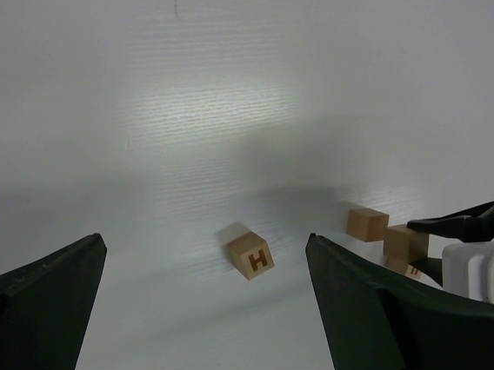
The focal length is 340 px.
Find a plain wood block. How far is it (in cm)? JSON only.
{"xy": [405, 245], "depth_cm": 33.0}
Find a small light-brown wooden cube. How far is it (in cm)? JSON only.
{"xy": [249, 251], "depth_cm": 31.1}
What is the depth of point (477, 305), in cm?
7.1
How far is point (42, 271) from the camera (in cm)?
10.0
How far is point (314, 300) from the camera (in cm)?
39.4
